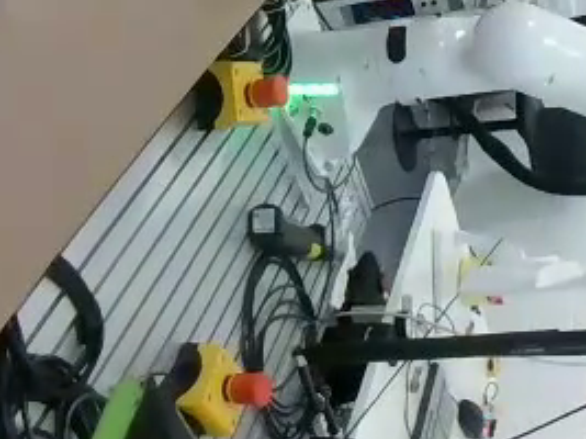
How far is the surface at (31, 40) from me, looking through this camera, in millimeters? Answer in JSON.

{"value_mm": 503}

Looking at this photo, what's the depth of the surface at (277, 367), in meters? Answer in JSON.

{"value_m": 1.070}

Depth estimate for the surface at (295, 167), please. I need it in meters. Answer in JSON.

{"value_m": 1.149}

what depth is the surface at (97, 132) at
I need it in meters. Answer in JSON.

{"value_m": 0.566}

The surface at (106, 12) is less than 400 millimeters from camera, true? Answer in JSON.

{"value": false}

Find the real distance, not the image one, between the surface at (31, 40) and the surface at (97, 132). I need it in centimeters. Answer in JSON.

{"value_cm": 9.0}

